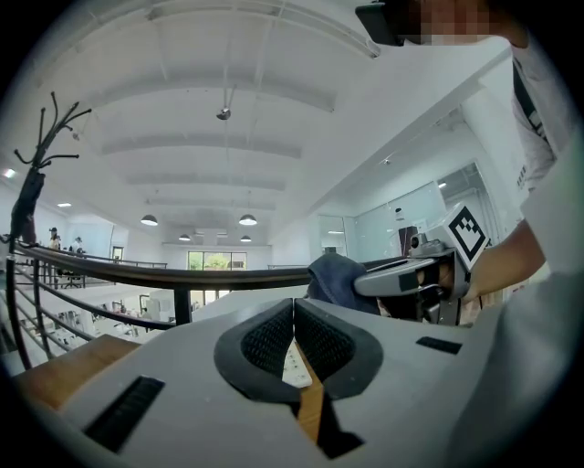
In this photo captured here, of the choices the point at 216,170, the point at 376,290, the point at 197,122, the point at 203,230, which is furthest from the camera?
the point at 203,230

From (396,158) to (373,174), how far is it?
2.746 feet

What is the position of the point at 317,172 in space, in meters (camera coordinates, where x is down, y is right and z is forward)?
(-1.589, 0.621, 3.348)

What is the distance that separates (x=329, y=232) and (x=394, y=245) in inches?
83.46

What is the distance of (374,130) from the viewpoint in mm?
1639

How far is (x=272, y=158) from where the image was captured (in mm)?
3877

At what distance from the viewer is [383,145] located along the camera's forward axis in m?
1.56

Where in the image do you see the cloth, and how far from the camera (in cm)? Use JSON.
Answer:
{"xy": [336, 279], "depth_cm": 17.5}

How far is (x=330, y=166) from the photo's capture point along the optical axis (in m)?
2.81

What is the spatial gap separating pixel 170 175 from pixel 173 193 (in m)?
0.93

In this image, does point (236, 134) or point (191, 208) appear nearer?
point (236, 134)

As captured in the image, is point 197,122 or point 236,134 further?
point 236,134

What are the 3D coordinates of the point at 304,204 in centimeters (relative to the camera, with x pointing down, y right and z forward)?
(-88.5, 33.9, 404.4)

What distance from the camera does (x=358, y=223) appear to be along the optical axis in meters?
4.94

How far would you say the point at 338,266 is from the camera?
0.19m

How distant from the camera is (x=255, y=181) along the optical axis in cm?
477.0

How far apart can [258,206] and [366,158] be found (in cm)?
498.8

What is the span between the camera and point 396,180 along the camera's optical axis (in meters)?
3.17
